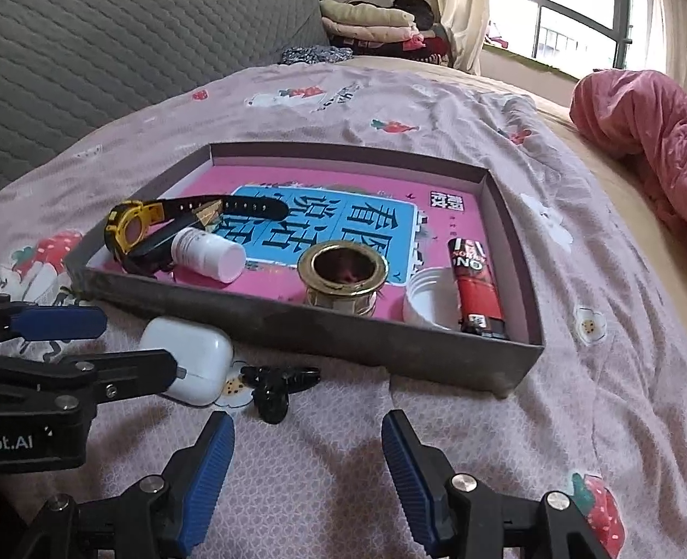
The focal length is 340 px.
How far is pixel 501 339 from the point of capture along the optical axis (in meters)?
0.141

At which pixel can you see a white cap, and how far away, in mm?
(426, 299), 181 mm

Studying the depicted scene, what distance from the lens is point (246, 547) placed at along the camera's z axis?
97 mm

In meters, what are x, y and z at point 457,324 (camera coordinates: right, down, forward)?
(0.059, 0.021, 0.164)

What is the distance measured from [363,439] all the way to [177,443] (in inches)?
3.52

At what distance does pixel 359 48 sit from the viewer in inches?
60.92

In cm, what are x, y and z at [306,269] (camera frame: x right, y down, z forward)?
(-1.7, -0.5, 16.0)

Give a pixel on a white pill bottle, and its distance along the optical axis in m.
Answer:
(205, 252), 0.191 m

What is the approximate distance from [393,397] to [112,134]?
0.666m

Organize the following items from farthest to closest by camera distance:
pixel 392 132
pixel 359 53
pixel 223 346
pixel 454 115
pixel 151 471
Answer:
pixel 359 53
pixel 454 115
pixel 392 132
pixel 223 346
pixel 151 471

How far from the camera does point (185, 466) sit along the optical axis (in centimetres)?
7.5

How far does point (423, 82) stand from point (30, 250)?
868 millimetres

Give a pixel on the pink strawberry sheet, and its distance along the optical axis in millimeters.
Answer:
(560, 414), 138 millimeters

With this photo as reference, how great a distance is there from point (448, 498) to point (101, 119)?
89.9 cm

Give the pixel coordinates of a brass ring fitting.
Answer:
(344, 283)

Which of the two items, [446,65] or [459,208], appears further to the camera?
[446,65]

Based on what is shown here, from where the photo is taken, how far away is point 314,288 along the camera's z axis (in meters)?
0.152

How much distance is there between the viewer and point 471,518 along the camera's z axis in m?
0.058

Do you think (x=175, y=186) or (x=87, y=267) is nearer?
(x=87, y=267)

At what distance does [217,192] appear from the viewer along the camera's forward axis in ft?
1.004

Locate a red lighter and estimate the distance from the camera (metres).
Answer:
(475,285), 0.164 metres

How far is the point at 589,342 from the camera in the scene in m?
0.192

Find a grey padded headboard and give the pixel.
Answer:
(68, 47)
